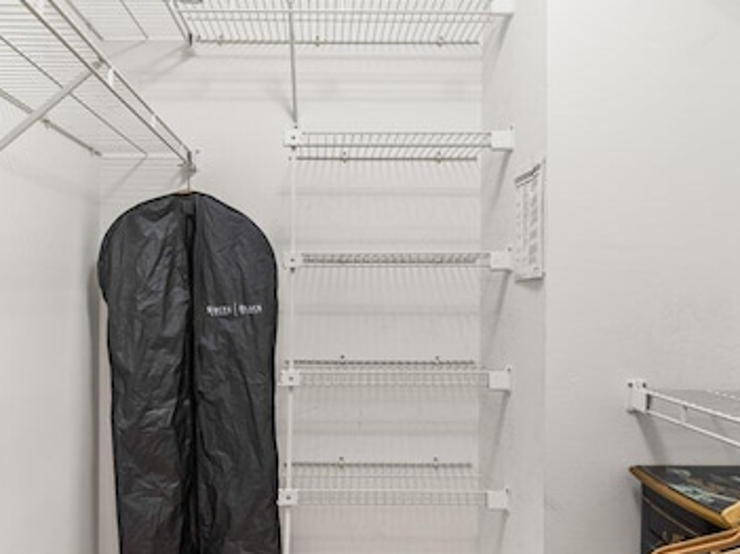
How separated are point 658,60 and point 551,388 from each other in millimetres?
903

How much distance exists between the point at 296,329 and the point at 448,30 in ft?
4.07

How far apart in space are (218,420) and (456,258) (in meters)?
0.99

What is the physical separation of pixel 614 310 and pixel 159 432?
1.48 m

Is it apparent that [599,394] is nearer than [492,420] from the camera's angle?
Yes

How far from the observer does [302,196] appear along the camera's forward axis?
2371 mm

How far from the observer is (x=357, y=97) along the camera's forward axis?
238 cm

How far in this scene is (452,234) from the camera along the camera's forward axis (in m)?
2.38

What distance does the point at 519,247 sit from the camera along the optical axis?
6.19 ft

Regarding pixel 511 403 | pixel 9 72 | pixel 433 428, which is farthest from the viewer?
pixel 433 428

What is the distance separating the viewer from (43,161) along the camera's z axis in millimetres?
1873

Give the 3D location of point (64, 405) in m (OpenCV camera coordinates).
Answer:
(-0.97, 0.41, 2.01)

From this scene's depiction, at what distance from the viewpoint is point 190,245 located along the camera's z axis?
7.26ft

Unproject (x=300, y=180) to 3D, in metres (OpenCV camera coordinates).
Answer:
(-0.26, -0.36, 2.37)

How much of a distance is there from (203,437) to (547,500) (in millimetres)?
1170

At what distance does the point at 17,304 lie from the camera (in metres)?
1.71

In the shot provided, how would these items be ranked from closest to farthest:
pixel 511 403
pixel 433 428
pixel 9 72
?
pixel 9 72
pixel 511 403
pixel 433 428

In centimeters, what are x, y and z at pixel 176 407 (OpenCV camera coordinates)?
(-65, 44, 212)

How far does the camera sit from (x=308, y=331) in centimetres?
236

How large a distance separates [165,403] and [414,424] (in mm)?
893

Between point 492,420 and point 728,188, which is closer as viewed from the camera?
point 728,188

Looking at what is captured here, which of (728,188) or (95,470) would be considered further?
(95,470)

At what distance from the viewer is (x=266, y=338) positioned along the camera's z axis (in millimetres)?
2196
